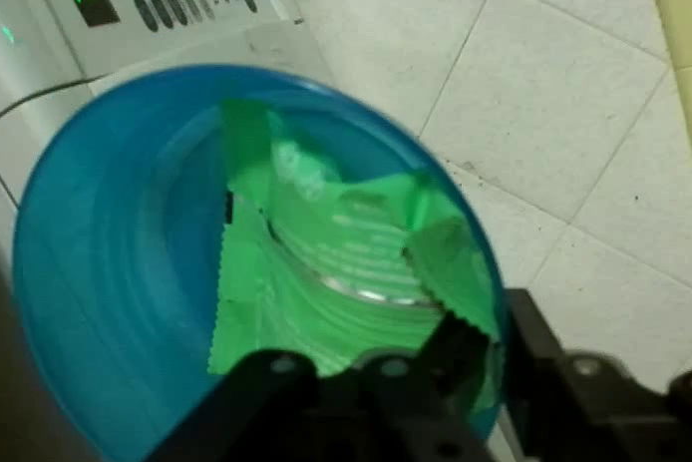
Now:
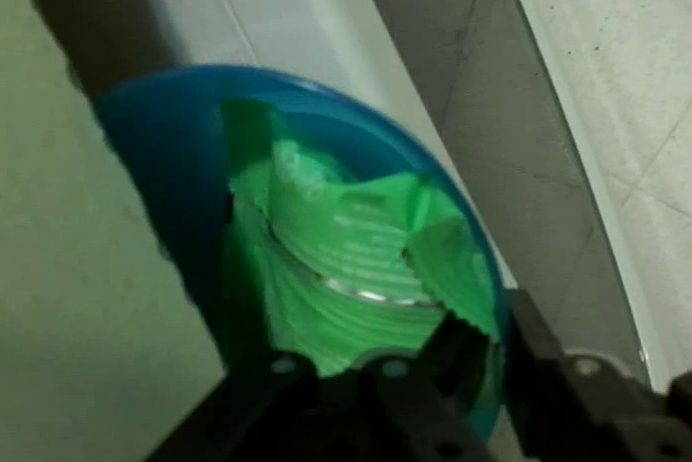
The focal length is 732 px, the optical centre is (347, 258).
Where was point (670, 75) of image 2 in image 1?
[510, 262]
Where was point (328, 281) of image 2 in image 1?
moved
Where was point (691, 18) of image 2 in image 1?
[523, 219]
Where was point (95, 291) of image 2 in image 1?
out of view
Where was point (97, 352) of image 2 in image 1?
out of view
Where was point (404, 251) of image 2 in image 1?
moved
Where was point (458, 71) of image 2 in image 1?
hidden
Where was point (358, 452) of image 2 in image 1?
on the gripper
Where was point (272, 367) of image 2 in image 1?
on the gripper
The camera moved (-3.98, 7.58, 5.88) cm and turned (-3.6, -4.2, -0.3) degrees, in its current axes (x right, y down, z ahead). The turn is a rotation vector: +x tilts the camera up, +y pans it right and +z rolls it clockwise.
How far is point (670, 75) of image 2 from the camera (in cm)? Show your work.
Match in image 1: (510, 262)
Lens distortion: small
With the camera's turn undone = (510, 262) rotated by (3.6, 4.2, 0.3) degrees = (568, 217)
Parallax in y = 217 - 75 = 142 px
Pixels from centre = 217 - 258 = -41 px
Depth = (focal length * move down - pixels from centre * move ahead) / parallax = (732 * 7.58 - (-41) * 5.88) / 142 = (5548.56 - (-241.08)) / 142 = 5789.64 / 142 = 40.8 cm
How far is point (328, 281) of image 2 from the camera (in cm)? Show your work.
Match in image 1: it moved, so can't triangulate
Depth ≈ 16.7 cm
